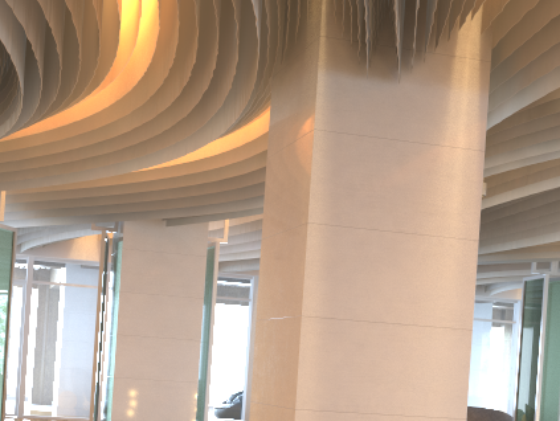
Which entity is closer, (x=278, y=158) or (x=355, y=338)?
(x=355, y=338)

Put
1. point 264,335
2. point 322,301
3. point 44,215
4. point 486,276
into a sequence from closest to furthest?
1. point 322,301
2. point 264,335
3. point 44,215
4. point 486,276

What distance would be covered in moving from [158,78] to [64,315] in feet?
48.9

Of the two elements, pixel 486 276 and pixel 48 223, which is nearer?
pixel 48 223

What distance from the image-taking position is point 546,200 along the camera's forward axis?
14.9m

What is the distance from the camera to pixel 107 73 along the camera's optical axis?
33.6 feet

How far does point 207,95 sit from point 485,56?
2840mm

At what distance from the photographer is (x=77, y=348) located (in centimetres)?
2439

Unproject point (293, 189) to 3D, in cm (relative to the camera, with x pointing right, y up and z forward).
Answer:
(9, 14, 835)

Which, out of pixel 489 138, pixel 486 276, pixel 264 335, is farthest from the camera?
pixel 486 276

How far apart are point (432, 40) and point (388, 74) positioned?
41cm

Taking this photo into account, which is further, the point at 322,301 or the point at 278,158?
the point at 278,158

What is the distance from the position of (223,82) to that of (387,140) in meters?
1.95

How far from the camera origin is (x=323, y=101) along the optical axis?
8.04 m

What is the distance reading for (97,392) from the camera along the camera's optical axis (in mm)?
18003

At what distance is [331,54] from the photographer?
8092mm

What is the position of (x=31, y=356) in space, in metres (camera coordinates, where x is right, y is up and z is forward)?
(-5.14, -3.01, 24.14)

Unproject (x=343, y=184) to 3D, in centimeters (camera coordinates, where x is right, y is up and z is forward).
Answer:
(43, 17, 801)

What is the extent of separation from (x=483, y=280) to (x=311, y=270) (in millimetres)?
15854

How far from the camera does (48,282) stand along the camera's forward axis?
2433 cm

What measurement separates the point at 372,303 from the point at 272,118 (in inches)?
75.1

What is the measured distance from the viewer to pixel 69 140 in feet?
42.9

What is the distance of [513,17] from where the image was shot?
7.85 m
